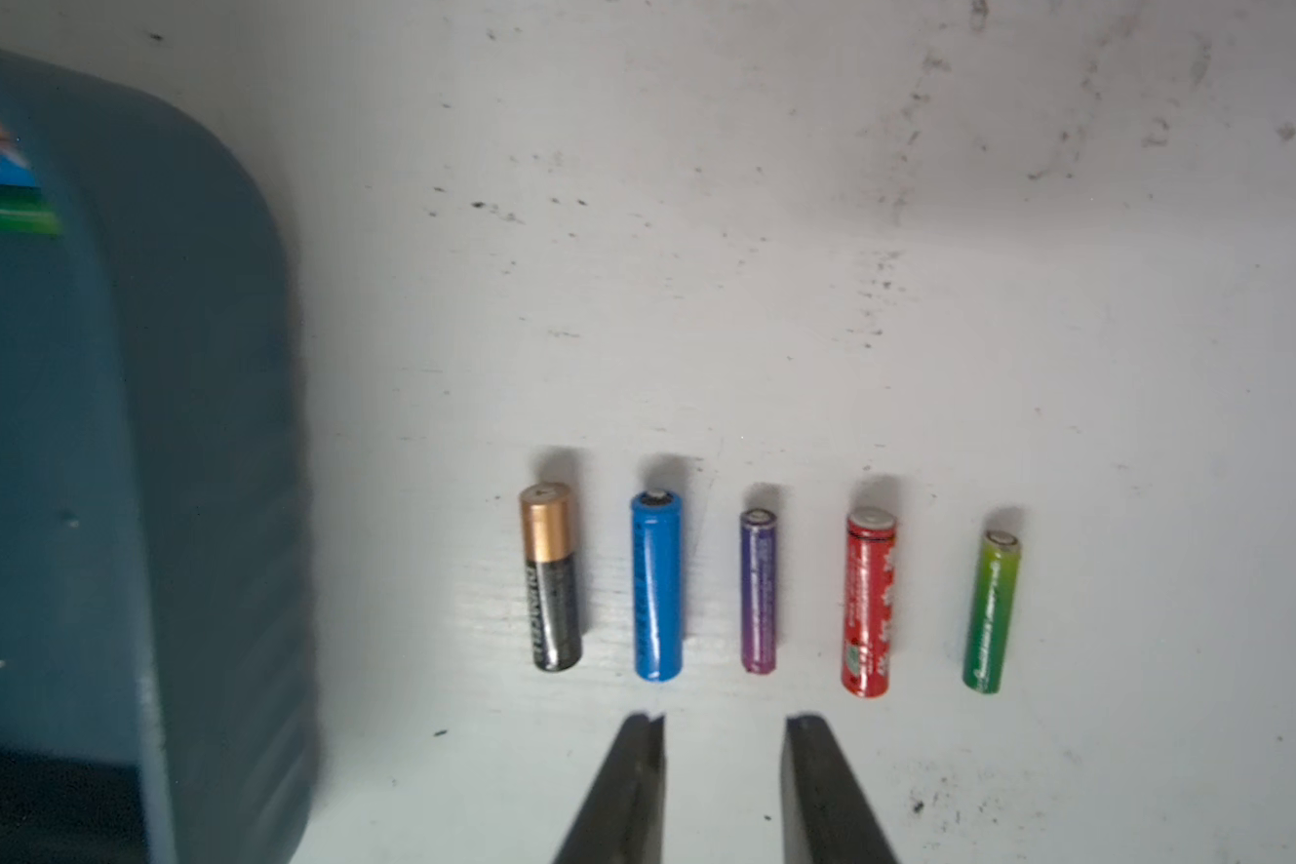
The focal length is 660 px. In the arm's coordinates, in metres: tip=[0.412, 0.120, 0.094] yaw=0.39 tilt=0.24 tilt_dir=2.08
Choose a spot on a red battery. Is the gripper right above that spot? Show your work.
Red battery: pixel (870, 525)
Where the gripper would land: (716, 498)
Offset right in the image ≈ 0.040 m
Offset up in the image ≈ -0.002 m
Image right, in the arm's axes = (cos(yaw), sin(yaw)) = (cos(0.39), sin(0.39)) = (0.925, 0.380)
Image up, in the arm's axes = (-sin(yaw), cos(yaw)) = (-0.380, 0.925)
Move = offset right × image right + offset up × image up = 0.040 × (0.925, 0.380) + (-0.002) × (-0.380, 0.925) = (0.038, 0.013) m
New position = tip + move = (0.412, 0.120) + (0.038, 0.013) = (0.450, 0.133) m
Length of the move = √(0.038² + 0.013²) = 0.040 m
Lined up (within 0.02 m)? 0.040 ≥ 0.02, so no
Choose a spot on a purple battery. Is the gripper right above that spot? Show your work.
Purple battery: pixel (759, 521)
Where the gripper would land: (716, 498)
Offset right in the image ≈ 0.011 m
Offset up in the image ≈ -0.004 m
Image right, in the arm's axes = (cos(yaw), sin(yaw)) = (cos(0.39), sin(0.39)) = (0.925, 0.380)
Image up, in the arm's axes = (-sin(yaw), cos(yaw)) = (-0.380, 0.925)
Move = offset right × image right + offset up × image up = 0.011 × (0.925, 0.380) + (-0.004) × (-0.380, 0.925) = (0.012, 0.000) m
New position = tip + move = (0.412, 0.120) + (0.012, 0.000) = (0.424, 0.120) m
Length of the move = √(0.012² + 0.000²) = 0.012 m
Lined up (within 0.02 m)? 0.012 < 0.02, so yes
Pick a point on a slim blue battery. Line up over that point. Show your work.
Slim blue battery: pixel (655, 505)
Where the gripper would land: (716, 498)
Offset right in the image ≈ -0.016 m
Offset up in the image ≈ 0.001 m
Image right, in the arm's axes = (cos(yaw), sin(yaw)) = (cos(0.39), sin(0.39)) = (0.925, 0.380)
Image up, in the arm's axes = (-sin(yaw), cos(yaw)) = (-0.380, 0.925)
Move = offset right × image right + offset up × image up = -0.016 × (0.925, 0.380) + 0.001 × (-0.380, 0.925) = (-0.015, -0.005) m
New position = tip + move = (0.412, 0.120) + (-0.015, -0.005) = (0.397, 0.115) m
Length of the move = √((-0.015)² + (-0.005)²) = 0.016 m
Lined up before moving (within 0.02 m)? 0.016 < 0.02, so yes
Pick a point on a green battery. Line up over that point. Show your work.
Green battery: pixel (1000, 558)
Where the gripper would land: (716, 498)
Offset right in the image ≈ 0.075 m
Offset up in the image ≈ -0.011 m
Image right, in the arm's axes = (cos(yaw), sin(yaw)) = (cos(0.39), sin(0.39)) = (0.925, 0.380)
Image up, in the arm's axes = (-sin(yaw), cos(yaw)) = (-0.380, 0.925)
Move = offset right × image right + offset up × image up = 0.075 × (0.925, 0.380) + (-0.011) × (-0.380, 0.925) = (0.074, 0.018) m
New position = tip + move = (0.412, 0.120) + (0.074, 0.018) = (0.486, 0.138) m
Length of the move = √(0.074² + 0.018²) = 0.076 m
Lined up before moving (within 0.02 m)? 0.076 ≥ 0.02, so no
